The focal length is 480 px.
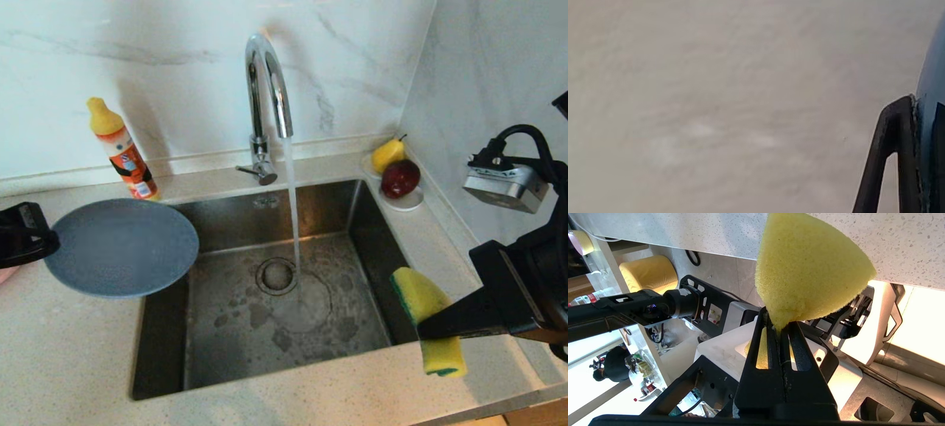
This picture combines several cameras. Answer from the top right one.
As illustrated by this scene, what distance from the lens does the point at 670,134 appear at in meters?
0.281

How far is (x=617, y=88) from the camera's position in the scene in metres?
0.282

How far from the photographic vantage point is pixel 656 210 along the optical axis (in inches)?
11.06

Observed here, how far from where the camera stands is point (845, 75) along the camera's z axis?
27.6cm

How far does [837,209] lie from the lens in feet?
0.894

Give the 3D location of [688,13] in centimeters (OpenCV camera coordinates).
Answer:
(-3.4, -5.1, 28.1)

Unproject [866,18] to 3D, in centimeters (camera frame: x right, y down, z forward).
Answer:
(6.5, -5.2, 27.6)

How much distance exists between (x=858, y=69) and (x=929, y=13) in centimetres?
5.5

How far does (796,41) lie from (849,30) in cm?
3.2

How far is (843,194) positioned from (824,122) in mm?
43

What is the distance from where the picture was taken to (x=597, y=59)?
0.282 metres

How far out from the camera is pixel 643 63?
281 mm

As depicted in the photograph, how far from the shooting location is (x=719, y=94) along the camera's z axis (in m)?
0.280

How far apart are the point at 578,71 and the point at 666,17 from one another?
54 millimetres

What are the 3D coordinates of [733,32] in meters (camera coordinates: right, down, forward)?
(-0.011, -0.041, 0.279)

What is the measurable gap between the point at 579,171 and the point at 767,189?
100mm

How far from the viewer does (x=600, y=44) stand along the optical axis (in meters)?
0.282

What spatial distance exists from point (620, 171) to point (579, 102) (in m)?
0.042
